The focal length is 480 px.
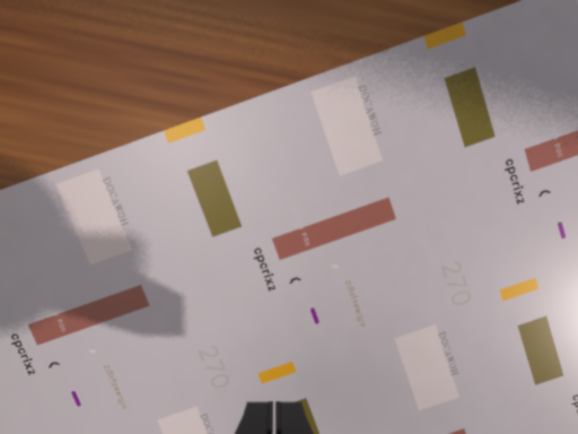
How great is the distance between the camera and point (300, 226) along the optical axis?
181mm

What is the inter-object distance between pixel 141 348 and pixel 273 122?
3.93 inches

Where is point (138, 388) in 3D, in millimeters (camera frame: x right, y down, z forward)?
(-59, 67, 189)

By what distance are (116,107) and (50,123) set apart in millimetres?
25

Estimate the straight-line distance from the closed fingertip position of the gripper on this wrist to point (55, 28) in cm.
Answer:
15.2

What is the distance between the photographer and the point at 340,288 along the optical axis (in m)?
0.185

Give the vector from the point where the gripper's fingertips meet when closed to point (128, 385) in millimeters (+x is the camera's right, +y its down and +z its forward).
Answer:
(-58, 4, 44)

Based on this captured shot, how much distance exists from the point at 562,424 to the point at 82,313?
0.638ft

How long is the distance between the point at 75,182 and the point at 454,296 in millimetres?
149

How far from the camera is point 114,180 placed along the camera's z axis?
177 mm

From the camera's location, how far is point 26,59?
0.560 ft

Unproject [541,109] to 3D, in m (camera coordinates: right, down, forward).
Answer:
(0.092, -0.039, 0.176)

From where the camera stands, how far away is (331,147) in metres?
0.177

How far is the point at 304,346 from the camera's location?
188 mm

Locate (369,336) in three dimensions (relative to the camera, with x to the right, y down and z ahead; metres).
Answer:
(0.031, 0.046, 0.188)

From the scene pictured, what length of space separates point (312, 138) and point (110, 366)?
0.117 m

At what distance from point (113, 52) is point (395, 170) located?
0.360 ft

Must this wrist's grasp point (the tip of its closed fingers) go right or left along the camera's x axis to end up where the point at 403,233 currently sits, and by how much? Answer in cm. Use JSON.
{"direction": "right", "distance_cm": 4.8}

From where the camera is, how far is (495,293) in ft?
0.610

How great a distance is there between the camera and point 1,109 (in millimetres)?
173

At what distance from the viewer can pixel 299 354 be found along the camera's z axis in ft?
0.617
